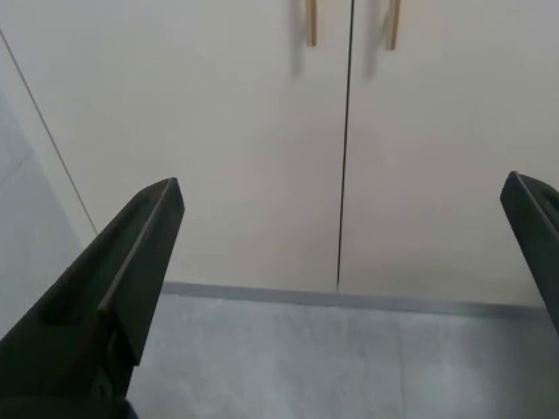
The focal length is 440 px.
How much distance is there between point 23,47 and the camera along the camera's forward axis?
507 mm

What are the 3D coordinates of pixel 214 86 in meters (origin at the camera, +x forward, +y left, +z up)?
(0.500, 0.075, 0.141)

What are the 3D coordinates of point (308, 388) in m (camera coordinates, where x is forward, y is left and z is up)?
(0.715, -0.048, -0.303)

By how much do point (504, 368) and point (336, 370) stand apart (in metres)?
0.292

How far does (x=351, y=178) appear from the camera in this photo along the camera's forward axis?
1.832 feet

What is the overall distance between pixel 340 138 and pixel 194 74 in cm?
18.6

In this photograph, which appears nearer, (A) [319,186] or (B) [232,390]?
(A) [319,186]

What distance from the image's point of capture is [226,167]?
578 mm

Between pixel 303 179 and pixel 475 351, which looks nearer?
pixel 303 179

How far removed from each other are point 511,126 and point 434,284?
29.9 centimetres

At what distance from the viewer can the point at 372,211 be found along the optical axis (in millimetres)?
592

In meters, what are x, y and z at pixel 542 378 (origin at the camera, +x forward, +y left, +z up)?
(0.692, -0.448, -0.289)

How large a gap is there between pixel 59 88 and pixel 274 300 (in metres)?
0.517

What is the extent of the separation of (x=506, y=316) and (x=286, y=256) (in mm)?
450

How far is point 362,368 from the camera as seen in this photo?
73.2cm

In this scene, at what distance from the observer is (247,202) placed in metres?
0.614

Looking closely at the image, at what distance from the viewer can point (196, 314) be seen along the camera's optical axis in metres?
0.837

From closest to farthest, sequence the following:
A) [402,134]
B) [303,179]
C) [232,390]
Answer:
1. [402,134]
2. [303,179]
3. [232,390]

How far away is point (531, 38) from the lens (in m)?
0.405

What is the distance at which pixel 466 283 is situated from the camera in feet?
2.180

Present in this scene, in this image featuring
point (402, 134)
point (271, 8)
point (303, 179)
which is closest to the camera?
point (271, 8)

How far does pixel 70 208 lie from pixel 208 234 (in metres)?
0.216
